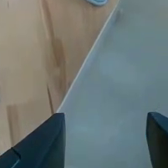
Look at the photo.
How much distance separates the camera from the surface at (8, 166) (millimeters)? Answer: 65 mm
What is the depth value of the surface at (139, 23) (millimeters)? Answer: 304 mm
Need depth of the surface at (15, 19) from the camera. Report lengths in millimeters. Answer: 297 mm
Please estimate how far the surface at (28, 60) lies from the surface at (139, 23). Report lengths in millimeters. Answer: 129 mm
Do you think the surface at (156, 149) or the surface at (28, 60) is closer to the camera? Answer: the surface at (156, 149)
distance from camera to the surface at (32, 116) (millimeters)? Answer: 276 mm
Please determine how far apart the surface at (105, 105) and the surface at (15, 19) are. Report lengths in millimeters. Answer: 135 mm
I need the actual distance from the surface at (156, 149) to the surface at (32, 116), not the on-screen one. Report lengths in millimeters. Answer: 197 mm
